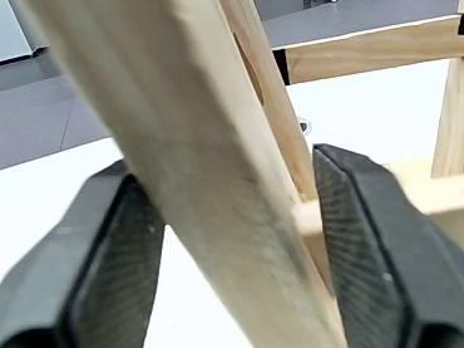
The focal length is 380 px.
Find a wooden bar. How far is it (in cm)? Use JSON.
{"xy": [393, 45], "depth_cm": 22.3}
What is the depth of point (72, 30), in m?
0.06
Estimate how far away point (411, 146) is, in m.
0.36
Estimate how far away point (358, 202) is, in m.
0.07
